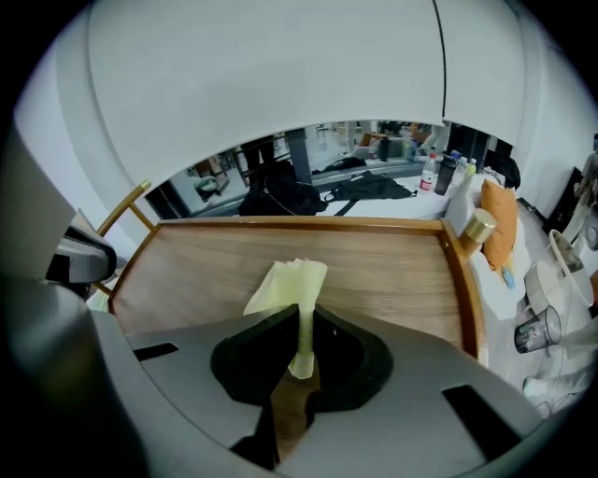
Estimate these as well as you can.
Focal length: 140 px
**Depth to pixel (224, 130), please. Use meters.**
0.430 meters.

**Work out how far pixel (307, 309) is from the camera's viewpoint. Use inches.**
3.8 inches.

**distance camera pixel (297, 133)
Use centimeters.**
51.8 centimeters.

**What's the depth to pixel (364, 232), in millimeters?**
146 millimeters.

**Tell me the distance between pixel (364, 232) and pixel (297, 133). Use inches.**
22.9 inches.

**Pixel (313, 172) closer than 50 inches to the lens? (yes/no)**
Yes.

